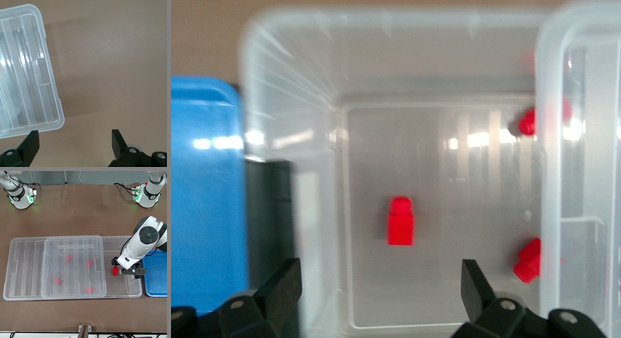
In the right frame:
To line up with the red block located at column 400, row 220, the gripper must shift right.
Relative to the gripper, the blue tray located at column 202, row 197 is on the left.
From the hand camera's perspective, the blue tray located at column 202, row 197 is offset from the gripper centerline by 1.1 centimeters up.
The red block located at column 400, row 220 lies ahead of the gripper tips, along the gripper axis, by 16.7 centimeters.
Measured from the camera, the blue tray located at column 202, row 197 is 35.8 centimeters away.
